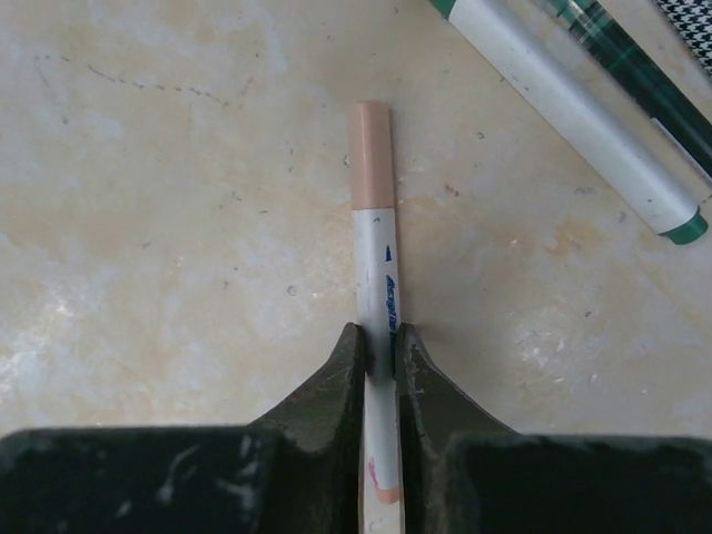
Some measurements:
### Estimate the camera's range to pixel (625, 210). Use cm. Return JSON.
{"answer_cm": 13.4}

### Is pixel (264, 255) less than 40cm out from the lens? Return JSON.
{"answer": true}

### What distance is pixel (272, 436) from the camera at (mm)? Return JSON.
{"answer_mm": 35}

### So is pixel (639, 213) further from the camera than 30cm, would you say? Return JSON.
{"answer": false}

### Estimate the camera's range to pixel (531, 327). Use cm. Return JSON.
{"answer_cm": 14.4}

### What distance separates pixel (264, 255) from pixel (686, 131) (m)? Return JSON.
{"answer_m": 0.129}

